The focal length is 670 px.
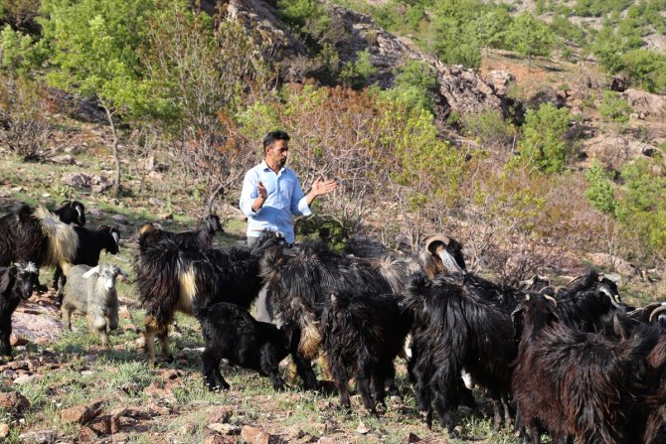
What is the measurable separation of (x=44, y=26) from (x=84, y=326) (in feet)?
53.4

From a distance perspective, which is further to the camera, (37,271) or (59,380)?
(37,271)

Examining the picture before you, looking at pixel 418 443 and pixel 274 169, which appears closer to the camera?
pixel 418 443

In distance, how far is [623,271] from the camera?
893 inches

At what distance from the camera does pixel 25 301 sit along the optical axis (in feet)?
27.5

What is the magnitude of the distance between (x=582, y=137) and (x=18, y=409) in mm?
52874

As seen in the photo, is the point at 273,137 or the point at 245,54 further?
the point at 245,54

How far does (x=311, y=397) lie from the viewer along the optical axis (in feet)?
18.6

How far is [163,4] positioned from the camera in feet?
74.3

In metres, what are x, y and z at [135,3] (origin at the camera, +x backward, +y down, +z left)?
(-25.20, -8.24, 7.44)

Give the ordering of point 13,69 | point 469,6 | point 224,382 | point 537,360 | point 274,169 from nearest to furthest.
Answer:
point 537,360, point 224,382, point 274,169, point 13,69, point 469,6

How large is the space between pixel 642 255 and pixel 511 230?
12.1m

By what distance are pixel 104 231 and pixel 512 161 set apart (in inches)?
360

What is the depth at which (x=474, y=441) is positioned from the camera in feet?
17.5

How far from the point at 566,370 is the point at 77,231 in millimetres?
6981

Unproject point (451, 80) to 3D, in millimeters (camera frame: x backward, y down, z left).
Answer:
(-49469, -10440, -8786)

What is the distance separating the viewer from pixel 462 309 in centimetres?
541

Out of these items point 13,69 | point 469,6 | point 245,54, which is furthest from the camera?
point 469,6

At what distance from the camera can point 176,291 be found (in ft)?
20.4

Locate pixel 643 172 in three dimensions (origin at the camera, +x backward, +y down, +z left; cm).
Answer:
(-3678, -273, -1708)

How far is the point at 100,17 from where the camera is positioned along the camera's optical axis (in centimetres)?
1839

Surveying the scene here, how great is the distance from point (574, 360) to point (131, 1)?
2451 centimetres

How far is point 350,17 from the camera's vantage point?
54906 millimetres
